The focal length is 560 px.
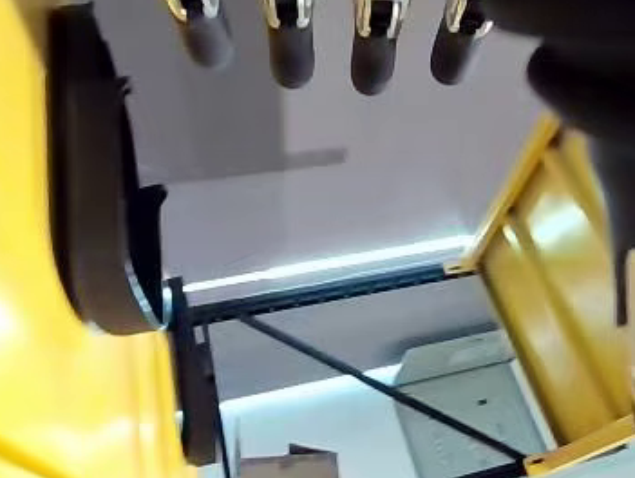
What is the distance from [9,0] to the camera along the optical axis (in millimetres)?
310

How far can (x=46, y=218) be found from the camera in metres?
0.31

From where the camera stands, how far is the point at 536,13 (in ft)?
0.23

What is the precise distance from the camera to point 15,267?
24.8 cm

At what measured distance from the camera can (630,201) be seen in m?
0.08

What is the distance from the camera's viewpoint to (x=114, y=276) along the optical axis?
33.4 cm
